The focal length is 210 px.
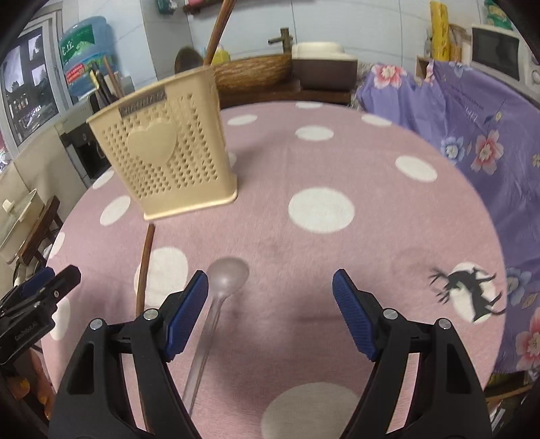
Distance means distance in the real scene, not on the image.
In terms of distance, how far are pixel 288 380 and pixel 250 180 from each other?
23.1 cm

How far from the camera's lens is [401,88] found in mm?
497

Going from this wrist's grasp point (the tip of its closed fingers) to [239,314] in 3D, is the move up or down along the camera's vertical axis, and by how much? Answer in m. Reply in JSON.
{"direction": "down", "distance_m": 0.040}

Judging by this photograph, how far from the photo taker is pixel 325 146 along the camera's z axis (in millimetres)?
316

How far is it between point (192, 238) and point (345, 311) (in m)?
0.17

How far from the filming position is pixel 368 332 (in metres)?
0.07

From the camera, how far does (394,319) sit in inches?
2.57

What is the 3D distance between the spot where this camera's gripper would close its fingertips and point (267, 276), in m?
0.04

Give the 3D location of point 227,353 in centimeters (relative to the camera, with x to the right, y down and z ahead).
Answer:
(-3.1, 10.0, 12.8)

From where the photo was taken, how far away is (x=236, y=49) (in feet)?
2.83

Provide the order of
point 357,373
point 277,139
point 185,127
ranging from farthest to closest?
point 277,139 → point 185,127 → point 357,373

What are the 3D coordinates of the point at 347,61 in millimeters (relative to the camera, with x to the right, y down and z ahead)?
(250, -506, 499)

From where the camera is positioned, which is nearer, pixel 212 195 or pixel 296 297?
pixel 296 297

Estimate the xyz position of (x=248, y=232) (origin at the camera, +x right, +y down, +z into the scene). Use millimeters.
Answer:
(-22, 14, 210)

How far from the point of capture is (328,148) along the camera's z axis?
0.31 meters

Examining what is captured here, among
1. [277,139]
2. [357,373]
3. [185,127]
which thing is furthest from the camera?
[277,139]

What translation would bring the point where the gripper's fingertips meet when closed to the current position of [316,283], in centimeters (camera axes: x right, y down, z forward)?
(3.7, 1.7, 3.2)

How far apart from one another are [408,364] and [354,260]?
105 mm

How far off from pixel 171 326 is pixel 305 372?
102 millimetres

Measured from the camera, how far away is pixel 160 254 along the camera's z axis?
0.665ft

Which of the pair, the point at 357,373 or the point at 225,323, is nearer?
the point at 357,373

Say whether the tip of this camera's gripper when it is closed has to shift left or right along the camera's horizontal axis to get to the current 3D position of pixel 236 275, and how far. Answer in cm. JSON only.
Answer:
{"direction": "left", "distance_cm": 3.1}

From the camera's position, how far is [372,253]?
17.2cm

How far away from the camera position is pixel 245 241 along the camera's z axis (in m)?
0.20

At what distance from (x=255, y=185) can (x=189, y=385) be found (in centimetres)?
23.1

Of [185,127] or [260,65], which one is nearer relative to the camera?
[185,127]

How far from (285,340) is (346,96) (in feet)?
2.43
